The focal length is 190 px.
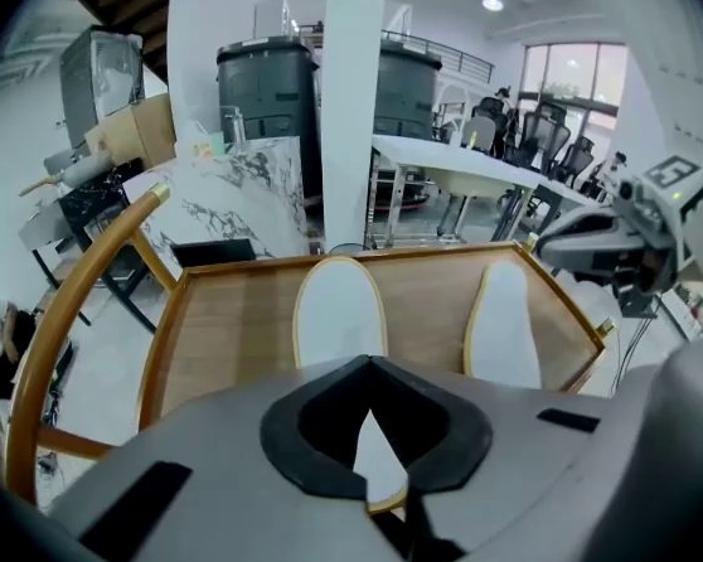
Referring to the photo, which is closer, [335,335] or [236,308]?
[335,335]

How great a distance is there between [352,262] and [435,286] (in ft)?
0.419

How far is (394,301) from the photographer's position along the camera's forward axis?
24.7cm

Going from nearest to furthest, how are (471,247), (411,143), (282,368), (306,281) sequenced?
(282,368) < (306,281) < (471,247) < (411,143)

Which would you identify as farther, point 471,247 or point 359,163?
point 359,163

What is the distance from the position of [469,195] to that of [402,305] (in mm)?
779

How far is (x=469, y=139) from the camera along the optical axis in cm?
122.0

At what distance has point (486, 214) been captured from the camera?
1.507 metres

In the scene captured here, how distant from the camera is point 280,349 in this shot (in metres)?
0.202

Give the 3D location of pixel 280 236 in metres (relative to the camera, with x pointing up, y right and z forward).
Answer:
(0.117, -0.191, 0.484)

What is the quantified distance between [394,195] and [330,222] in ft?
1.333

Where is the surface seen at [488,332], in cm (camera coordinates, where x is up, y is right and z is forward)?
(-6.7, 17.0, 20.2)

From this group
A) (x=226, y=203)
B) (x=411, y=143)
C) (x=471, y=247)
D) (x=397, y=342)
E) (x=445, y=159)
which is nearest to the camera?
(x=397, y=342)

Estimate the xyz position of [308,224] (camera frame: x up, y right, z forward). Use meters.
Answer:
(0.331, -0.261, 1.087)

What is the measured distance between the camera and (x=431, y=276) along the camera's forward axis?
0.277 metres

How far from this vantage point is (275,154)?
14.72 inches

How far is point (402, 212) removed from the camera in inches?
50.49

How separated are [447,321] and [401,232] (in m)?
1.026

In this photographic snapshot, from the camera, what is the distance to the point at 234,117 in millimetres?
475

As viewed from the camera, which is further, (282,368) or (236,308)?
(236,308)

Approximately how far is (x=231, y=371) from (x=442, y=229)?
114.7 cm

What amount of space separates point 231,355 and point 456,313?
0.932ft

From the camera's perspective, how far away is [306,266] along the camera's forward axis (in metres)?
0.277
